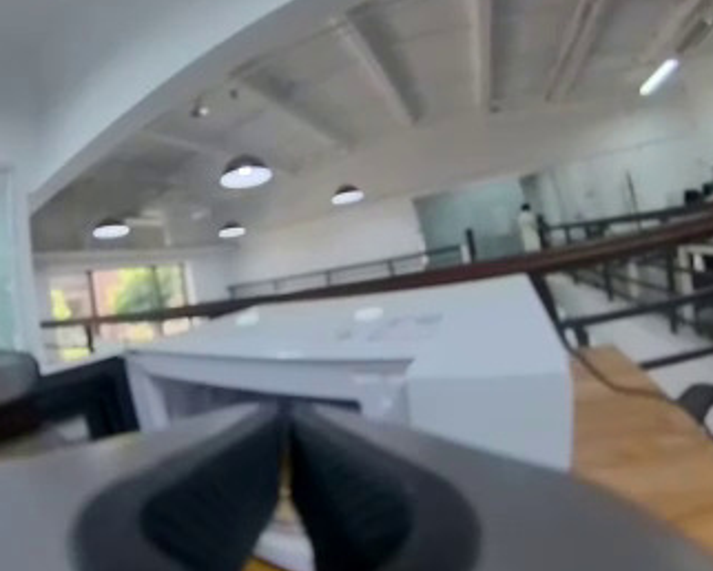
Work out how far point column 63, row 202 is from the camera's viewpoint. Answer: 394 centimeters.
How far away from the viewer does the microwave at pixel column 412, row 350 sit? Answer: 21 centimeters.
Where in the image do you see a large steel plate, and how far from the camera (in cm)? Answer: This photo doesn't show any large steel plate.
